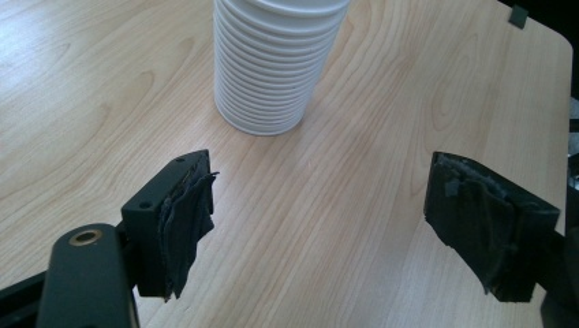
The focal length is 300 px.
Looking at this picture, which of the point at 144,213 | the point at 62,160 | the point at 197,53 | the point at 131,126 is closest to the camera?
the point at 144,213

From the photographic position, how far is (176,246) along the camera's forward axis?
0.073 m

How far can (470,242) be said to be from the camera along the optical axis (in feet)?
0.243

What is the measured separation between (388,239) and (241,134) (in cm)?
13.0

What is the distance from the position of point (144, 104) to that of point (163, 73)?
0.108 feet

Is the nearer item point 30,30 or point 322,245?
point 322,245

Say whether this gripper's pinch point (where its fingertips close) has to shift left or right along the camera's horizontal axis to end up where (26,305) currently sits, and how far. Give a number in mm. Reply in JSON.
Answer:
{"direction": "left", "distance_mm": 61}

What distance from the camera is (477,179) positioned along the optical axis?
73mm

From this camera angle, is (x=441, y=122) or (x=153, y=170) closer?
(x=153, y=170)

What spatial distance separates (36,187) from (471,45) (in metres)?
0.421

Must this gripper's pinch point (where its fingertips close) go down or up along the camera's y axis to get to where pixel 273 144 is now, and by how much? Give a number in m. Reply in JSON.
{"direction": "up", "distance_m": 0.022}

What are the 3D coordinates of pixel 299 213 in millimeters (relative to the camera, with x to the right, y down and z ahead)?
(7, 34, 202)

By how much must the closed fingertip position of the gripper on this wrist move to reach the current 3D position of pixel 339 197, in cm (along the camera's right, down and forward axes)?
(2.6, 1.6, 10.0)

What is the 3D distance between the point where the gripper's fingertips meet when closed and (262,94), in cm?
9.1

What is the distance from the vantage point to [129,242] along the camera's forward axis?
0.215 ft

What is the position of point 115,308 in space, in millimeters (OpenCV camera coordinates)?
(-28, 23, 47)

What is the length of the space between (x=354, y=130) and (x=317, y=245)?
101mm

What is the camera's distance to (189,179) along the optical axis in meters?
0.078

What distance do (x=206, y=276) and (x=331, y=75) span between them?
0.194 metres

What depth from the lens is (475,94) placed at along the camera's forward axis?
0.978 ft

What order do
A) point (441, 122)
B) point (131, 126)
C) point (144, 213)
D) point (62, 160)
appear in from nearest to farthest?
point (144, 213), point (62, 160), point (131, 126), point (441, 122)

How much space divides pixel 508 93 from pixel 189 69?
320 mm

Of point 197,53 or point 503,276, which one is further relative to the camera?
point 197,53

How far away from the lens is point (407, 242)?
20.8 centimetres

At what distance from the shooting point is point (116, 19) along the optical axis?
24.7cm

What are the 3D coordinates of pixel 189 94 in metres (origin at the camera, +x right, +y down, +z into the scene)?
(-0.077, -0.053, 0.227)

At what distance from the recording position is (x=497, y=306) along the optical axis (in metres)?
0.200
